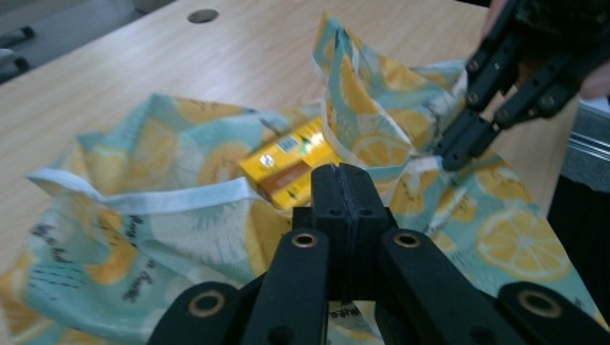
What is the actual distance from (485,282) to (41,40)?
2.205 m

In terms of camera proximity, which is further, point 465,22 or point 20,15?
point 20,15

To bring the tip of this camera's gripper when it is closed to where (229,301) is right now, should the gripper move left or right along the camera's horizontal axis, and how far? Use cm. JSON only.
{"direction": "left", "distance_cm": 2.4}

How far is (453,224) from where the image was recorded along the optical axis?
0.677 feet

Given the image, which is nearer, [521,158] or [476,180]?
[476,180]

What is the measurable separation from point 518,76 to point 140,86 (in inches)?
15.44

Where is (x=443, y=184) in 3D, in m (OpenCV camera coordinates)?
(0.093, 0.008, 0.209)

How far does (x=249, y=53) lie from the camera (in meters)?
0.421

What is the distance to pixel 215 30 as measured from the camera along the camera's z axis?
46.5 cm

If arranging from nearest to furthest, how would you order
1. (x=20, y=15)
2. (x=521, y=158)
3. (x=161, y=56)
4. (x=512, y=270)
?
(x=512, y=270) → (x=521, y=158) → (x=161, y=56) → (x=20, y=15)

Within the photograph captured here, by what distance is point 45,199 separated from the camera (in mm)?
284

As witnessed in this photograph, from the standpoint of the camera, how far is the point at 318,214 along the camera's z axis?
0.079 metres

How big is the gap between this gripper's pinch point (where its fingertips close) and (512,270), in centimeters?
13.8

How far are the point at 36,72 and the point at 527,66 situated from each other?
21.73 inches

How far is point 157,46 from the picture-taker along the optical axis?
0.445 metres

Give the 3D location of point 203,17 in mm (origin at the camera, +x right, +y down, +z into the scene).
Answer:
(-161, -246, 493)

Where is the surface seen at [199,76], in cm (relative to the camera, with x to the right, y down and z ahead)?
(-13.4, -12.1, 39.3)

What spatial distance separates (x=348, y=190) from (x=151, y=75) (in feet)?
1.300

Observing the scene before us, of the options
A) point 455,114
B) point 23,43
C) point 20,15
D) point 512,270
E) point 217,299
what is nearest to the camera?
point 217,299

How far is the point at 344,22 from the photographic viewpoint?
0.463 m

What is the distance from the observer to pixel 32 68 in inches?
57.90

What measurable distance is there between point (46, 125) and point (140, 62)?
13.8cm

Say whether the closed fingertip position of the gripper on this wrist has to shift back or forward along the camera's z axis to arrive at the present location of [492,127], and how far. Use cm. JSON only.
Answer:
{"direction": "forward", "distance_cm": 7.8}

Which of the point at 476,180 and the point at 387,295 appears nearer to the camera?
the point at 387,295

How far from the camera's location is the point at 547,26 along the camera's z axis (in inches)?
6.78

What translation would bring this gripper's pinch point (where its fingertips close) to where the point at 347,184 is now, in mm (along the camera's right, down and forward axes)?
(3, -4, -19)

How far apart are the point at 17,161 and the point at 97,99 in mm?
105
